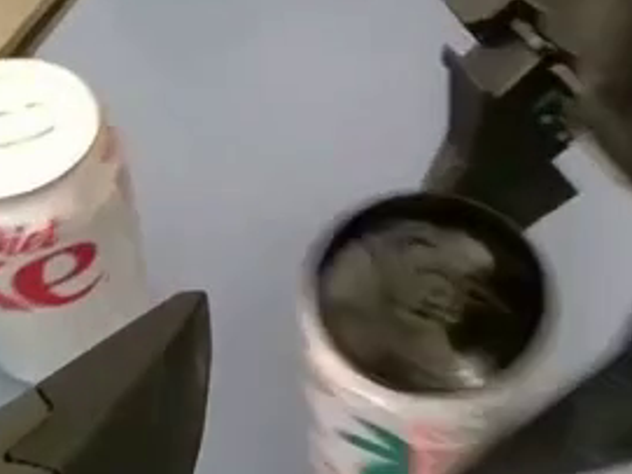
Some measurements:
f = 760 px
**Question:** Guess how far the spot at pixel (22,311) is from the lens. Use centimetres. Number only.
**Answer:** 26.1

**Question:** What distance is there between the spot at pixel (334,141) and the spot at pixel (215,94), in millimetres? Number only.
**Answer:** 73

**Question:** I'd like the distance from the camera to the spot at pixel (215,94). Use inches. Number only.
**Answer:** 16.7

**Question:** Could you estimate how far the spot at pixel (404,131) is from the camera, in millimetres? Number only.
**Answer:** 417

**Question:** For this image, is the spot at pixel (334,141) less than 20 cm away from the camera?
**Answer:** No

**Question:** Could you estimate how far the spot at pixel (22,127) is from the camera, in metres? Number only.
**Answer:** 0.235

